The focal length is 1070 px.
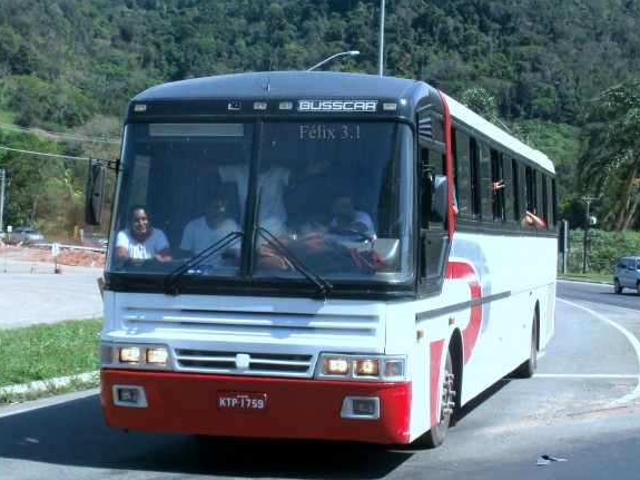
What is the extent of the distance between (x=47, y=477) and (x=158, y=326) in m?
1.45

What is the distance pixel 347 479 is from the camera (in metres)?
8.40

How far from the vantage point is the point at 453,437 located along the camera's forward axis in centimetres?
1032

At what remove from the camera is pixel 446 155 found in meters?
9.38

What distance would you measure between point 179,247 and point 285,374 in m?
1.30

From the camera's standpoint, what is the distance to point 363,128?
8279 mm

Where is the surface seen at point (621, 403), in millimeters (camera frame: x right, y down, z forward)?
(3530, 1915, 12512)

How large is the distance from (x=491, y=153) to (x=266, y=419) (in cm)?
500

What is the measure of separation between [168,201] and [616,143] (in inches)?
2144

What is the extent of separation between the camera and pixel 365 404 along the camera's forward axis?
310 inches

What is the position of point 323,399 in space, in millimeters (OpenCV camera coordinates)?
(25, 1171, 7874)

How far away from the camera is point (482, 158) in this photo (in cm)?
1128

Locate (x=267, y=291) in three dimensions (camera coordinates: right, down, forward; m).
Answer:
(-0.39, 0.38, 7.99)

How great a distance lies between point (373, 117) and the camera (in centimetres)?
828

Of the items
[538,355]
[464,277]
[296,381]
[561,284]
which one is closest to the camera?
[296,381]

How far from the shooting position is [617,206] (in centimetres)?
6377

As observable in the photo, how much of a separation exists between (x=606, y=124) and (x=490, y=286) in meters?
52.0

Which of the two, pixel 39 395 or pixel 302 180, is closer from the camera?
pixel 302 180

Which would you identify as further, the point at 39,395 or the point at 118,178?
the point at 39,395

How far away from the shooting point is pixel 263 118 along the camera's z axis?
8.40 metres

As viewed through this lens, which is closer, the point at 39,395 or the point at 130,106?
the point at 130,106

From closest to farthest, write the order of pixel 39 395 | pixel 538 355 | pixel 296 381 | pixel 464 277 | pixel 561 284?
pixel 296 381
pixel 464 277
pixel 39 395
pixel 538 355
pixel 561 284

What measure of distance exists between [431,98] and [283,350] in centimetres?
258
